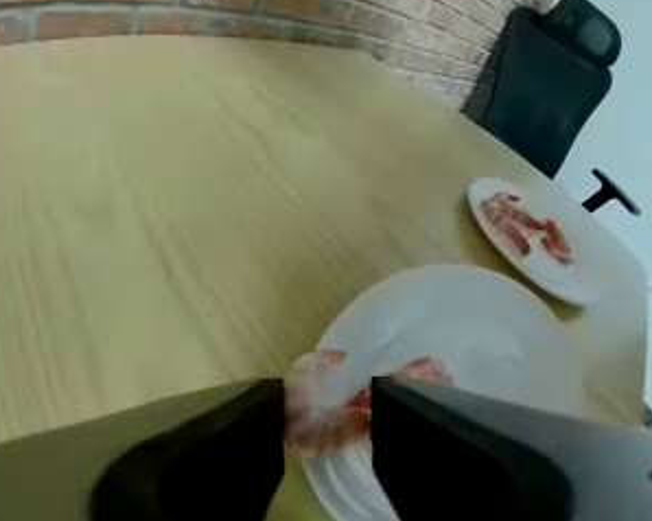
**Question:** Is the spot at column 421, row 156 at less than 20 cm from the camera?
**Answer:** nope

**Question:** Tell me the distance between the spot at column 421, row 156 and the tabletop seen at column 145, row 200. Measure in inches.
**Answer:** 10.1 in

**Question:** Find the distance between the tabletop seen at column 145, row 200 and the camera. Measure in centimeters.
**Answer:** 17.0 cm

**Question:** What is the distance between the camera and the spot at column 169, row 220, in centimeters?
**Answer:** 16.7 cm

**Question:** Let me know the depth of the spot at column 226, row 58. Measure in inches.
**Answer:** 13.3 in

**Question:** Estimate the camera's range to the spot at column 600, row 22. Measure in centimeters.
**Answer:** 76.5 cm

